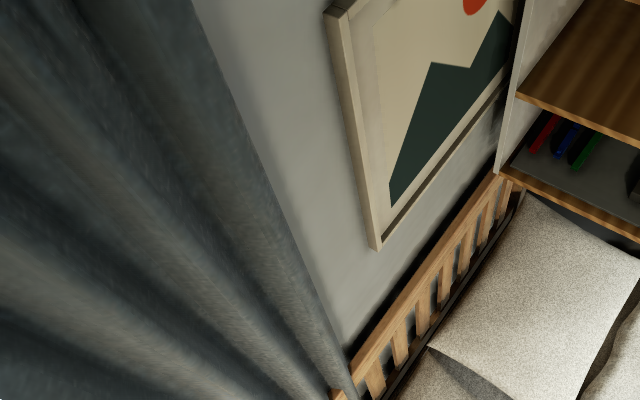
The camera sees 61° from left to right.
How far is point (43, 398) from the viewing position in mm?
444

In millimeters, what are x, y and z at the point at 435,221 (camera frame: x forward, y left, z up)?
(1442, -308, -57)

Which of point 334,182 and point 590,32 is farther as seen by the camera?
point 590,32

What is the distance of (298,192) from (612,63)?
2.570 feet

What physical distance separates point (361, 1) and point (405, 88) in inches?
10.16

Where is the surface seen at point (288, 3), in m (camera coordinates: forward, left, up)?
(0.553, 0.032, 0.201)

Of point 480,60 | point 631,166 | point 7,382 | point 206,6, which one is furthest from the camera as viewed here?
point 631,166

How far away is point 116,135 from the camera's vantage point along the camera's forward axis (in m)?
0.383

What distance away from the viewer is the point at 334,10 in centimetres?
60.2

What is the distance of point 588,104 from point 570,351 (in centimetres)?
86.6

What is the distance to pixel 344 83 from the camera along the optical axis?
2.255 feet

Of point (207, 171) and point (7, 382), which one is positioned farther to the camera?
point (207, 171)

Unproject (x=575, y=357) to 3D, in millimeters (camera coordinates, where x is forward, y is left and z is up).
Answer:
(1617, -764, -471)

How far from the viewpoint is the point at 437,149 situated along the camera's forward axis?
1.122 meters

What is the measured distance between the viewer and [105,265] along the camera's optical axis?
456 mm

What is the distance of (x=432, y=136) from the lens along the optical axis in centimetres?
105.9

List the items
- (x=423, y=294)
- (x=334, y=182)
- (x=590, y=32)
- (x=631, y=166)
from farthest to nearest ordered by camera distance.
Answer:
(x=423, y=294)
(x=631, y=166)
(x=590, y=32)
(x=334, y=182)

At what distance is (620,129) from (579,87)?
0.410ft

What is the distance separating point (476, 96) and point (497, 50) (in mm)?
101

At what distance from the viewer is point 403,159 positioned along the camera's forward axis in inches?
39.07

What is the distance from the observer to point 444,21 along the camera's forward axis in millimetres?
846

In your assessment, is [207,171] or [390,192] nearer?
[207,171]

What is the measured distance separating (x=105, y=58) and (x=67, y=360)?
0.275 metres
